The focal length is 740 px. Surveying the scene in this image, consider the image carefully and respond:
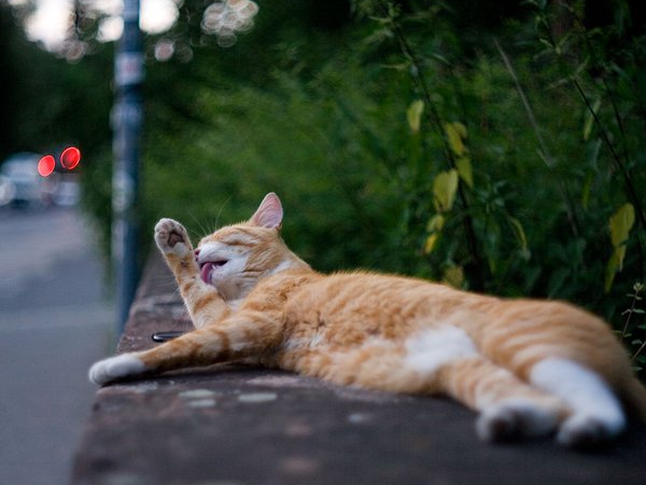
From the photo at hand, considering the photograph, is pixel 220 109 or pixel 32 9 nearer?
pixel 220 109

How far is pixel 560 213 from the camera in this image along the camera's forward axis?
138 inches

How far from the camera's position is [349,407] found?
2.00 m

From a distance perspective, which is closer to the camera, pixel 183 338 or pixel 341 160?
pixel 183 338

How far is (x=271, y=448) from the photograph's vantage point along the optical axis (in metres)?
1.66

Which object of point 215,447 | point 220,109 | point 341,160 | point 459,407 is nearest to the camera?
point 215,447

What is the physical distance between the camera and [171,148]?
1011cm

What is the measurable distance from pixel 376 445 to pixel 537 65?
3.16m

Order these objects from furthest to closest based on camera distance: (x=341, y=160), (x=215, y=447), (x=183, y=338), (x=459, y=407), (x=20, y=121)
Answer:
(x=20, y=121)
(x=341, y=160)
(x=183, y=338)
(x=459, y=407)
(x=215, y=447)

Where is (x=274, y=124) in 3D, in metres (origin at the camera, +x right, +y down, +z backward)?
(-0.41, -0.98, -6.14)

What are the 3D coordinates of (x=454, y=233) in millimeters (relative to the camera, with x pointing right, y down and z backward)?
(641, -44, -3612)

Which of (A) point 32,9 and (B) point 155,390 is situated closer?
(B) point 155,390

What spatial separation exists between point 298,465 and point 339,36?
9.55 meters

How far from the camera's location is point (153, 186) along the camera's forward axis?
29.0 feet

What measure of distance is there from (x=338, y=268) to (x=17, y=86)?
136 ft

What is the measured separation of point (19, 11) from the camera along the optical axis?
4129 centimetres

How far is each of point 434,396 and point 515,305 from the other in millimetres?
349

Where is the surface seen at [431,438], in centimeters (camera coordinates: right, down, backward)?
(25, 46, -173)

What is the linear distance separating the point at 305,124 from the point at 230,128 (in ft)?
5.38

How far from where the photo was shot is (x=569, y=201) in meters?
3.26

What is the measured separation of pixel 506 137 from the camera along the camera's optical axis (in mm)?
3717

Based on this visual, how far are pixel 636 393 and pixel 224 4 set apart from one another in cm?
1274

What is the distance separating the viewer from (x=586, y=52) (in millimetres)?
2883
